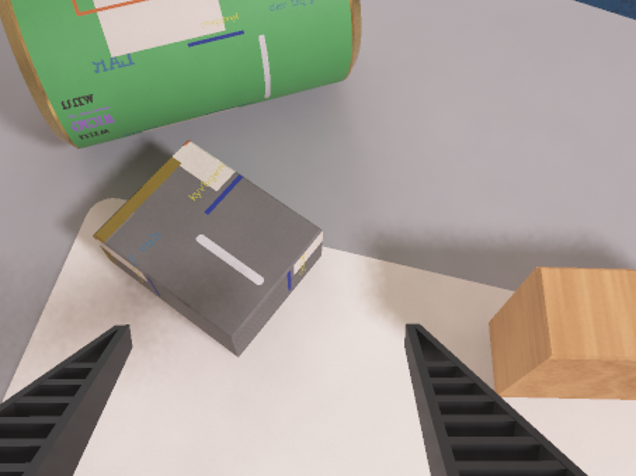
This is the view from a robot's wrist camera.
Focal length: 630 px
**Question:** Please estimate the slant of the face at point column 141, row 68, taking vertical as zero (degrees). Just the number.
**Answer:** 23

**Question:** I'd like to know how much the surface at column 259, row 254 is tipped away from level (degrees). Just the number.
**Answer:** 0

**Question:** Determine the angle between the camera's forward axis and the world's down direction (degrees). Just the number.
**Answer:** 25

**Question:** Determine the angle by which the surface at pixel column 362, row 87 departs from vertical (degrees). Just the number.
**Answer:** 90

